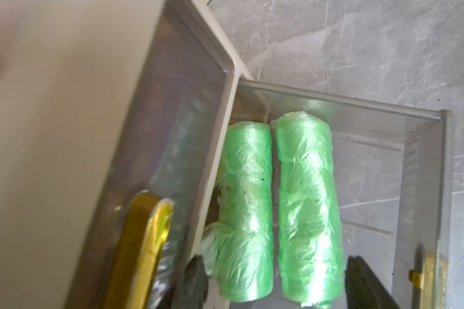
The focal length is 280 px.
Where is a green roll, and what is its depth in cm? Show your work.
Position in the image: (312, 252)
Edge pixels: (279, 211), (338, 209)
Span in the image = sqrt((338 - 279)^2 + (211 - 209)^2) = 59 px
True span ≈ 3.7 cm
Distance = focal length * true span / span in the image = 280 * 3.7 / 59 = 17.6 cm
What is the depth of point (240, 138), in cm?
18.8
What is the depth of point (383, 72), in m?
0.301
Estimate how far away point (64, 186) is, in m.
0.069
